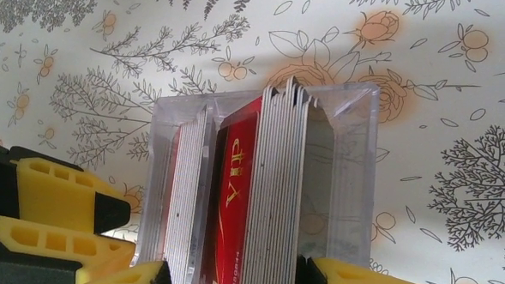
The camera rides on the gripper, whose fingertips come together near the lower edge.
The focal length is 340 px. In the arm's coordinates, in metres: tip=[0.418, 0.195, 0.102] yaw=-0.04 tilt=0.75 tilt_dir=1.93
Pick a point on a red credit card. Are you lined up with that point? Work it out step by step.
Red credit card: pixel (217, 280)
Going straight down, the gripper lands at: (243, 273)
Gap right in the image ≈ -0.015 m
Gap up in the image ≈ -0.004 m
Image right, in the arm's axes = (cos(yaw), sin(yaw)) = (cos(-0.04), sin(-0.04)) = (0.999, -0.040)
Image up, in the arm's axes = (-sin(yaw), cos(yaw)) = (0.040, 0.999)
Move = gap right × image right + gap up × image up = -0.015 × (0.999, -0.040) + (-0.004) × (0.040, 0.999) = (-0.015, -0.003) m
Goal = tip + move = (0.418, 0.195) + (-0.015, -0.003) = (0.403, 0.192) m
Distance to move = √((-0.015)² + (-0.003)²) = 0.015 m
Lined up (within 0.02 m)? 0.015 < 0.02, so yes
